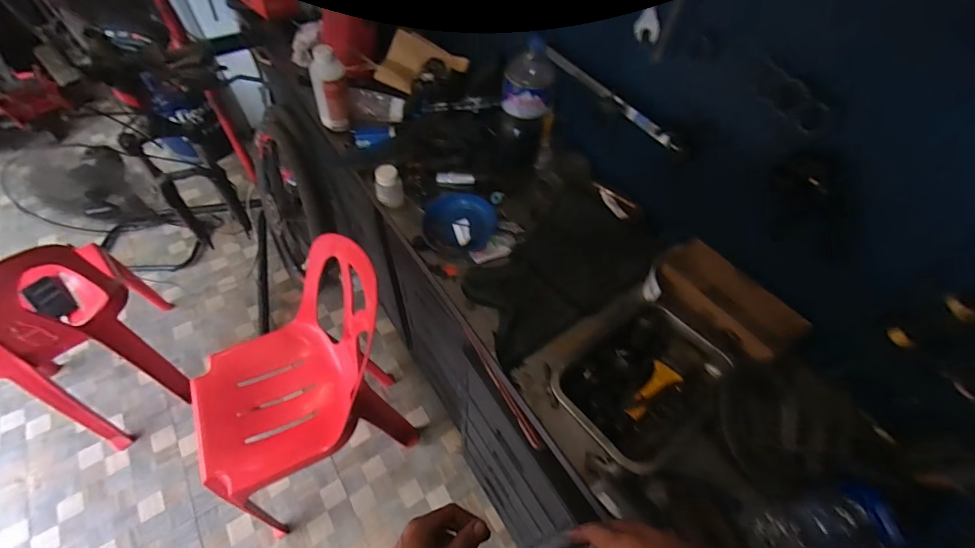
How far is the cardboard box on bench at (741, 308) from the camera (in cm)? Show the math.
Opposite edges: (659, 257), (785, 351)
True size: about 25.2 cm
Size in pixels = sqrt((785 - 659)^2 + (351 - 257)^2) = 157 px
Focal length: about 420 px
Distance from the camera = focal length * true size / size in pixels = 420 * 25.2 / 157 = 67.4 cm
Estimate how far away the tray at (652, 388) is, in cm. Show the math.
Opposite edges: (594, 440), (699, 334)
True size: about 22.8 cm
Size in pixels = sqrt((699 - 594)^2 + (440 - 334)^2) = 149 px
Distance from the camera = focal length * true size / size in pixels = 420 * 22.8 / 149 = 64.3 cm
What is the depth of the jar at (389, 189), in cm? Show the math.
Opposite edges: (385, 164), (393, 208)
True size: about 8.9 cm
Size in pixels = sqrt((393 - 385)^2 + (208 - 164)^2) = 45 px
Distance from the camera = focal length * true size / size in pixels = 420 * 8.9 / 45 = 83.1 cm
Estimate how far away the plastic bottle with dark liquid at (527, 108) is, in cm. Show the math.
Opposite edges: (533, 34), (519, 167)
True size: about 24.9 cm
Size in pixels = sqrt((533 - 519)^2 + (167 - 34)^2) = 134 px
Distance from the camera = focal length * true size / size in pixels = 420 * 24.9 / 134 = 78.0 cm
